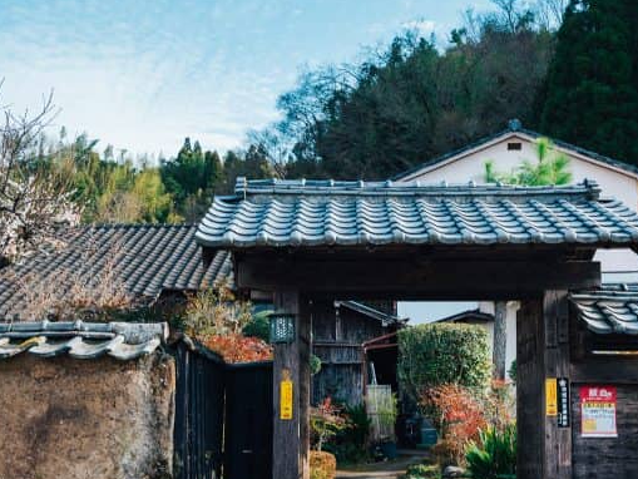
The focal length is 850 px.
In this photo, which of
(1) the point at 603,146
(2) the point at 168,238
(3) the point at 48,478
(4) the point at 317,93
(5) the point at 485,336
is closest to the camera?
(3) the point at 48,478

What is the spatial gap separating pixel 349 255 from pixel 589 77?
25114 mm

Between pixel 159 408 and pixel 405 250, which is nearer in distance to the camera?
pixel 159 408

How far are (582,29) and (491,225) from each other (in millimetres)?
26303

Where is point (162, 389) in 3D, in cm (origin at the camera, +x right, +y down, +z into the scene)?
(-119, 115, 649)

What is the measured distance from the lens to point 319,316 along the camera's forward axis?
23.0 meters

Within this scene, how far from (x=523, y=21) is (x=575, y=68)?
42.6 ft

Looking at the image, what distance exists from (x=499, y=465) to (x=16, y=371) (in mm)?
7633

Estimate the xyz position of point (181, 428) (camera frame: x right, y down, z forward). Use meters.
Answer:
(-1.11, 1.52, 6.81)

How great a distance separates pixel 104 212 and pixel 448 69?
52.5 feet

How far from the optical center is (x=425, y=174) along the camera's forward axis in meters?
29.2

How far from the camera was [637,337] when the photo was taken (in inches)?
318

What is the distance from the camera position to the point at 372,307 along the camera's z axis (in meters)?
25.0

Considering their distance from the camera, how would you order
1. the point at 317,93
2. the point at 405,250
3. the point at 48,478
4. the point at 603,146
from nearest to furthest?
the point at 48,478 → the point at 405,250 → the point at 603,146 → the point at 317,93

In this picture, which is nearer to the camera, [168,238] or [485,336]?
[485,336]

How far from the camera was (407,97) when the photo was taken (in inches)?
1486

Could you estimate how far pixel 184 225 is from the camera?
2708 cm

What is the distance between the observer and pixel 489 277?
8.66m

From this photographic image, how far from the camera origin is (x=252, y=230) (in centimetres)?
824

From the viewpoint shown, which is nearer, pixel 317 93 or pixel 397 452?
pixel 397 452

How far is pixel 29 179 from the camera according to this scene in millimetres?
14593

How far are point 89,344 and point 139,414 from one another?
659mm

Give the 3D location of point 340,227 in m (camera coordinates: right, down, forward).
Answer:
(0.21, -0.11, 8.19)
